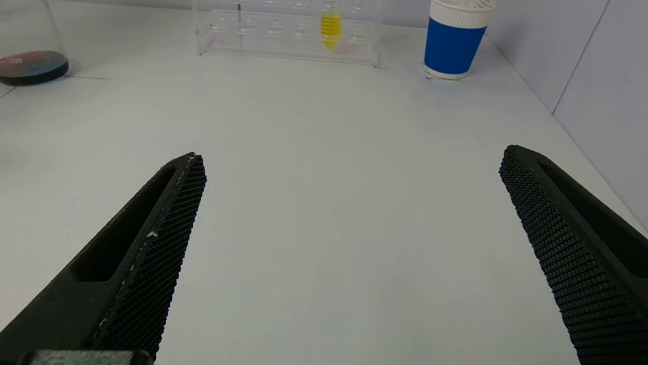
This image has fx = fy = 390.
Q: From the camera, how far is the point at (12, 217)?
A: Maybe 27.5 cm.
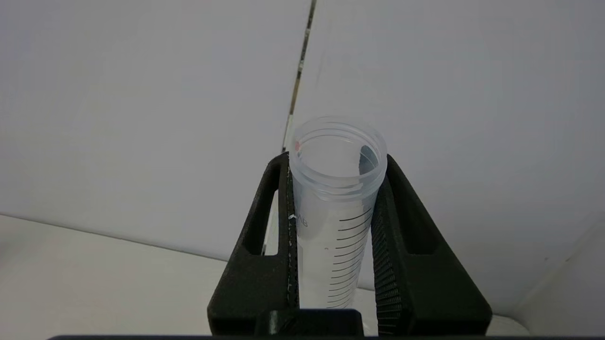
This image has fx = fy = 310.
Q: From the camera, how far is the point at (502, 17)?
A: Maybe 26.9 cm.
